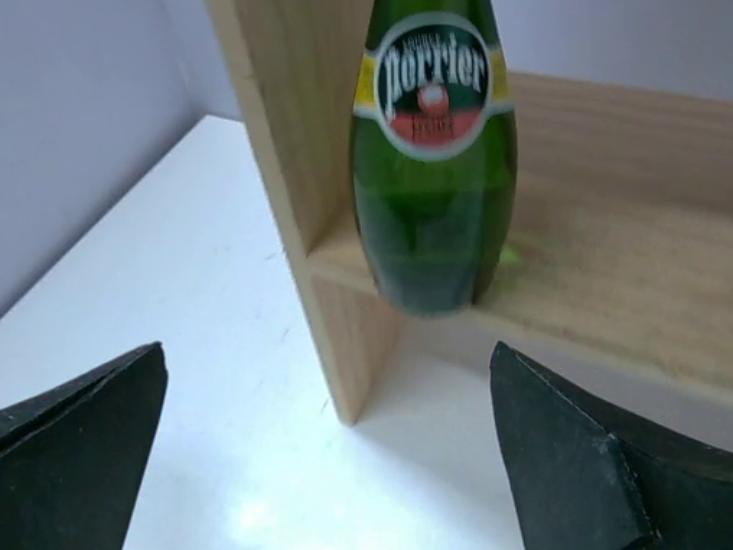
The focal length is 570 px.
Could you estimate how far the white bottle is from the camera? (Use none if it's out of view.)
none
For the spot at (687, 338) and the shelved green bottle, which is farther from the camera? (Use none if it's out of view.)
Looks like the spot at (687, 338).
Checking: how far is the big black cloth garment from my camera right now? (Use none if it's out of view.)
none
